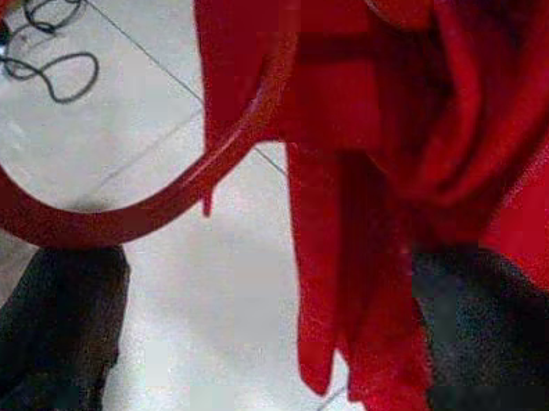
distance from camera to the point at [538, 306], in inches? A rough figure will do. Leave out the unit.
3

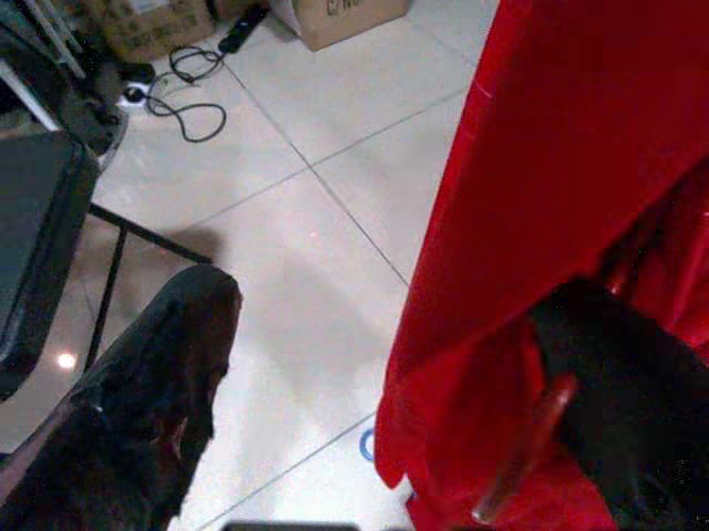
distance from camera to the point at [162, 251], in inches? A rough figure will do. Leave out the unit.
37

